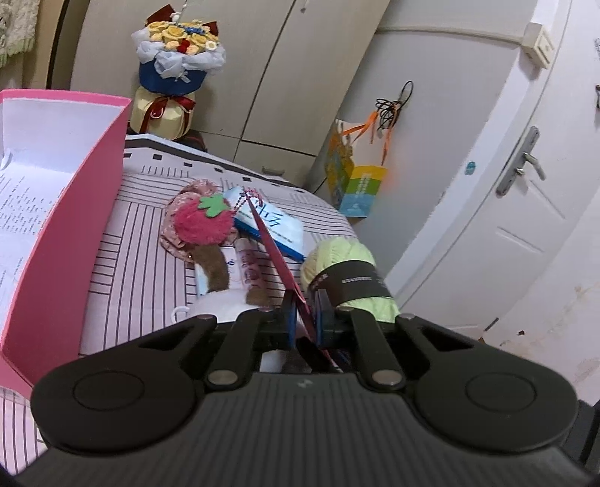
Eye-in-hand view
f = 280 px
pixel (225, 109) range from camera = 92.7 cm
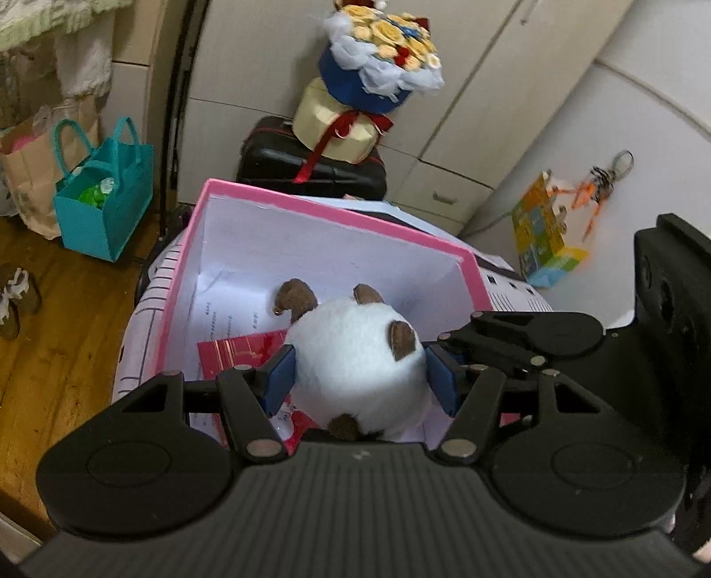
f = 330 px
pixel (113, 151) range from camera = 55.5 cm
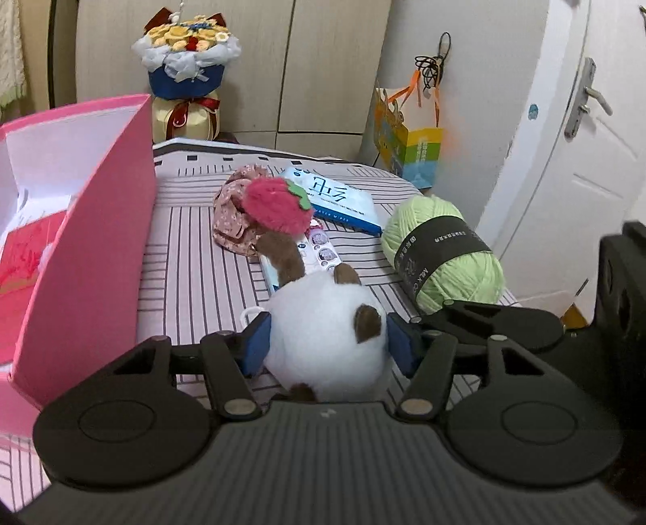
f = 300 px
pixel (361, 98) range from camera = 103.1 cm
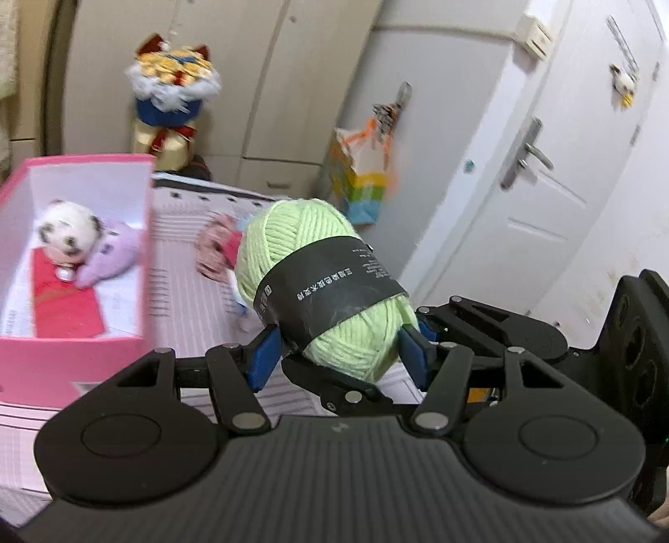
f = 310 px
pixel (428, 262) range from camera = 87.2 cm
